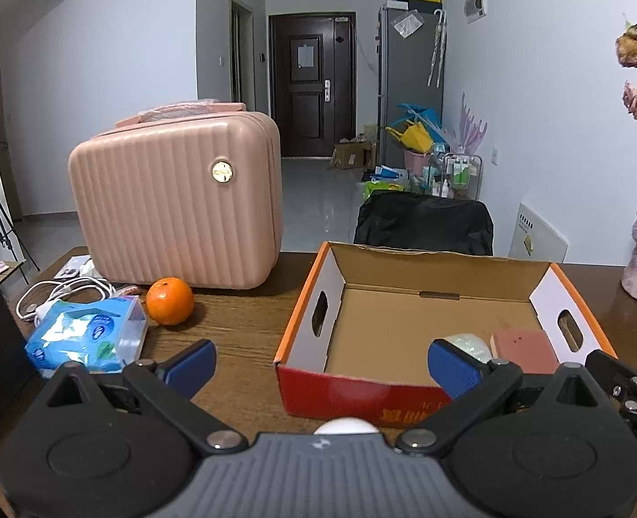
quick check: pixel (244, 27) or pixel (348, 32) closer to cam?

pixel (244, 27)

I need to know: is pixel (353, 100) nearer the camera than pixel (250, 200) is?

no

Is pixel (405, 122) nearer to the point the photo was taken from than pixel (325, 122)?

yes

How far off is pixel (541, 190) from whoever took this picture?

1.12 meters

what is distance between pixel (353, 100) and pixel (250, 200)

4.35 meters

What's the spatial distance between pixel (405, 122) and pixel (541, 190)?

1.63 meters

